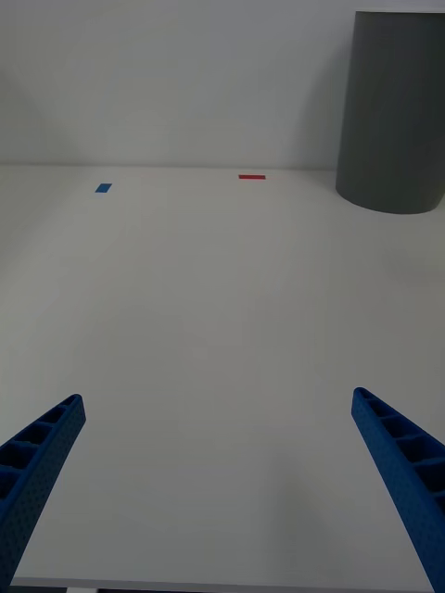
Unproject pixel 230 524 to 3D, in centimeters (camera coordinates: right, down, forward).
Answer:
(0.5, 12.4, 19.9)

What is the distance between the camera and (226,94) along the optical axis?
57.7 centimetres

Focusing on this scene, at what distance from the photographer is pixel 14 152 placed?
643 mm

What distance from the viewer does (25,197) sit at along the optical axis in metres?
0.544

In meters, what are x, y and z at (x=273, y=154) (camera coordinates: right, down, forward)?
(0.092, -0.252, 0.633)

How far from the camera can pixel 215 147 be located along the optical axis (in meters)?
0.629

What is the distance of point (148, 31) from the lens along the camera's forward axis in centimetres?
52.9

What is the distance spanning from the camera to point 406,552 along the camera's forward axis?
18.9cm

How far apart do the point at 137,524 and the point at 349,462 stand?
0.132 metres

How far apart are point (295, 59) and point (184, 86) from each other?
0.173 m

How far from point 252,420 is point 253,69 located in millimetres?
532

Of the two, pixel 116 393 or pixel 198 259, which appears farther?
pixel 198 259

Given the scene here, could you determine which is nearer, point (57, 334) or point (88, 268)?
point (57, 334)

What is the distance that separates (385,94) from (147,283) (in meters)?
0.363

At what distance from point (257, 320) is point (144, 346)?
0.339ft

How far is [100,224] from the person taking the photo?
47.6 centimetres

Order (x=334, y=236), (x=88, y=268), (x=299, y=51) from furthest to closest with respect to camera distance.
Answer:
(x=299, y=51), (x=334, y=236), (x=88, y=268)

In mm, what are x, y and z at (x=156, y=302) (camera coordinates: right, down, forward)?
(-63, 4, 352)

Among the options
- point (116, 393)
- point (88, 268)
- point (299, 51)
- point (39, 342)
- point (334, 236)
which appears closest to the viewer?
point (116, 393)

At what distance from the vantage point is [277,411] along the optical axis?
0.842ft

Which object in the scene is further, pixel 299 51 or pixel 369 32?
pixel 299 51

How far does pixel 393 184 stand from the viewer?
0.492 metres

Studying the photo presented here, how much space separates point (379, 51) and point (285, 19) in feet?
0.585
